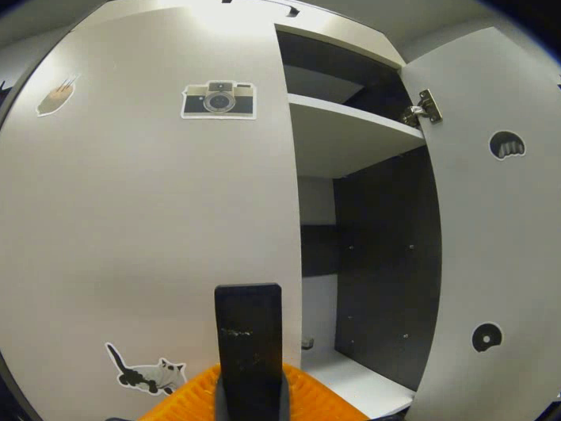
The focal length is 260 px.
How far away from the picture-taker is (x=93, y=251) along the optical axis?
0.13m

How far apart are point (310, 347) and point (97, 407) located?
1.613ft

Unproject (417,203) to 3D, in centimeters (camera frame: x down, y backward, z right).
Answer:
(-1.8, -34.9, 20.9)

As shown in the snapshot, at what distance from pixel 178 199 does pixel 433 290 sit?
35.2 centimetres

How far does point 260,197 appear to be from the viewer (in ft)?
0.54

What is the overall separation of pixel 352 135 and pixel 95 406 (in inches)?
17.04

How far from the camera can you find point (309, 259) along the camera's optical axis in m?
0.51

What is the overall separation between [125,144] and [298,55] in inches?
12.98

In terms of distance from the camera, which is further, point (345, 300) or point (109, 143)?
point (345, 300)

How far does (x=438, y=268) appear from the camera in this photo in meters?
0.30

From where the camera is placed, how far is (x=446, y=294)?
10.83 inches

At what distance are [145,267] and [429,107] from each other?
1.325 ft

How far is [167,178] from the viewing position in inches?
6.01

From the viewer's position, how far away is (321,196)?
52.9cm

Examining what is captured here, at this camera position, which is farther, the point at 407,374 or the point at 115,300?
the point at 407,374

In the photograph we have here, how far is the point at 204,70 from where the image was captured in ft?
0.60

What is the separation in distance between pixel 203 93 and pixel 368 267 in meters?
0.42

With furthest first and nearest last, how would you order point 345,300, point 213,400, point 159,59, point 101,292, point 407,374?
1. point 345,300
2. point 407,374
3. point 159,59
4. point 101,292
5. point 213,400

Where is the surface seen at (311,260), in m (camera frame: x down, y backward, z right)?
(0.114, -0.507, 0.064)

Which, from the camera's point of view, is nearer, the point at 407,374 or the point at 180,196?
the point at 180,196

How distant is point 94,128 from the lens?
0.479 ft

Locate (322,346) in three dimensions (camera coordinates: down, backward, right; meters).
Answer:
(0.358, -0.511, 0.110)

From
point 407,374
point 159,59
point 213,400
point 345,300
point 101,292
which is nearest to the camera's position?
point 213,400
